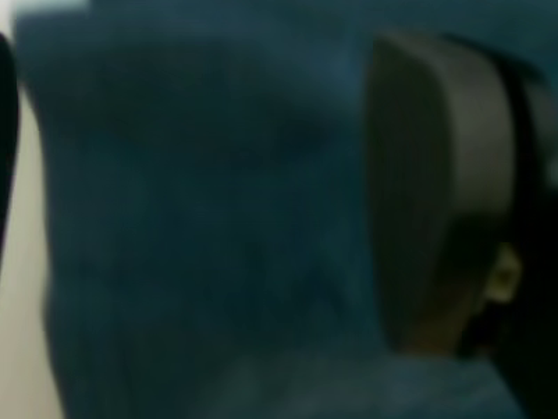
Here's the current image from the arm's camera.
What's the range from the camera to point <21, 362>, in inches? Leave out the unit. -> 6.3
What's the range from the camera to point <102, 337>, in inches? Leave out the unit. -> 6.2
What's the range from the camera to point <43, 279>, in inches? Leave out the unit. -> 6.1
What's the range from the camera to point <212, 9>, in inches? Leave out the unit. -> 5.4
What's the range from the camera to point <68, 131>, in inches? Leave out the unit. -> 5.7
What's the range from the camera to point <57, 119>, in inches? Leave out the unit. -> 5.7
